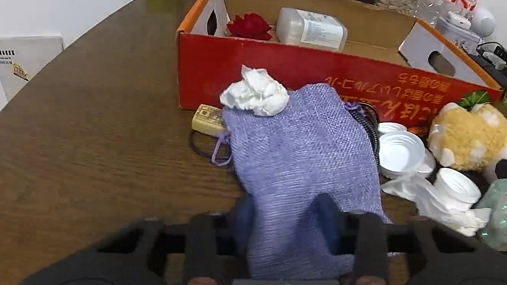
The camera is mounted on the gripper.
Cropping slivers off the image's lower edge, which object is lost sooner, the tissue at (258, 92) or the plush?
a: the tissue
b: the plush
b
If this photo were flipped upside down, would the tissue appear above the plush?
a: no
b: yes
a
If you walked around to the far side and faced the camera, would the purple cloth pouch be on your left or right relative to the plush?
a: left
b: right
b
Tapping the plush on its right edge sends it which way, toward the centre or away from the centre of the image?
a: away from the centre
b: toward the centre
b
